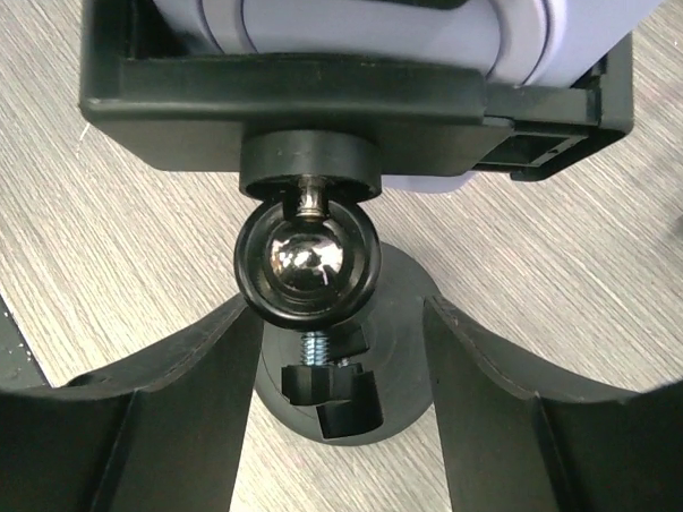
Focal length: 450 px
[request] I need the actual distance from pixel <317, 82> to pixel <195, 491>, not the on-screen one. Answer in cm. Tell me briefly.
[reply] Roughly 8.0 centimeters.
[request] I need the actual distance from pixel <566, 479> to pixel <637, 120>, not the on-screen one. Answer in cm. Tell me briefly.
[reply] Roughly 28.4 centimeters.
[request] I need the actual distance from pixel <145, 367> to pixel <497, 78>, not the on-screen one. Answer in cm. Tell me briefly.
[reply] Roughly 8.0 centimeters.
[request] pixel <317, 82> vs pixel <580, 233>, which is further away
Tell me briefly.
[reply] Pixel <580, 233> is deeper.
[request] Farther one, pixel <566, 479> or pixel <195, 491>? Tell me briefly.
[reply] Pixel <195, 491> is farther.
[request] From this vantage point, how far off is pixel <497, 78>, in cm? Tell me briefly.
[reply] I'd say 7.2 centimeters.
